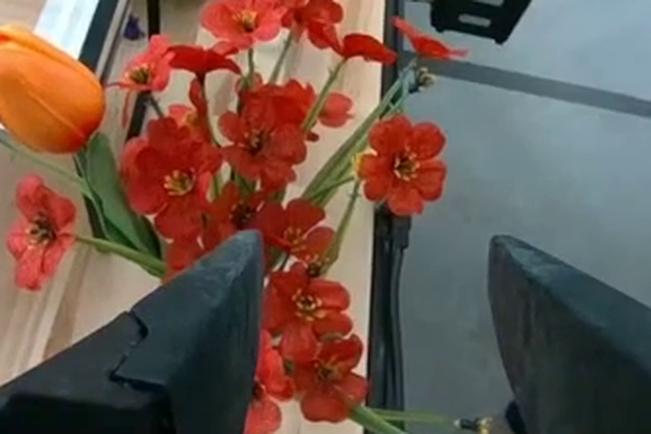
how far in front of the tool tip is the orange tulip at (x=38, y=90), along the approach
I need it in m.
0.091 m forward.

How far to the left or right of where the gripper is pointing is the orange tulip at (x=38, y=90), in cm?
For the orange tulip at (x=38, y=90): 9.9 cm left.

